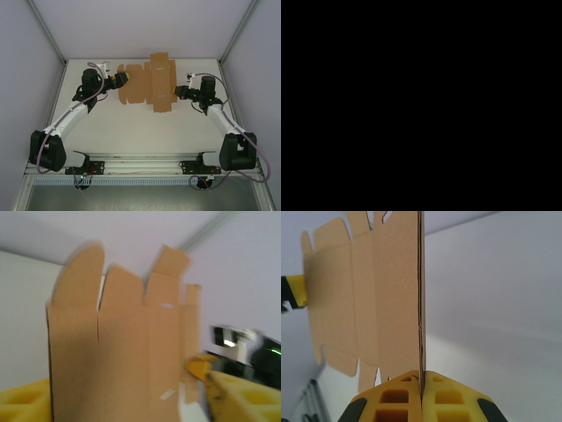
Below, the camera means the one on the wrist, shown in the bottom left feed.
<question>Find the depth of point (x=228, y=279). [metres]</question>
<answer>approximately 0.667 m</answer>
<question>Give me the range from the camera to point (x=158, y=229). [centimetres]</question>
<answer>approximately 56.0 cm</answer>
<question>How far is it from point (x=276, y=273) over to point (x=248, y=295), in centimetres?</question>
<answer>approximately 10.7 cm</answer>
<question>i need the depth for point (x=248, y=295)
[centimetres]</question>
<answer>approximately 63.0 cm</answer>
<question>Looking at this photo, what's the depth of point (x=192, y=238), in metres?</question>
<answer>approximately 0.710 m</answer>
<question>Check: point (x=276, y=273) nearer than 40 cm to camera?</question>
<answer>no</answer>
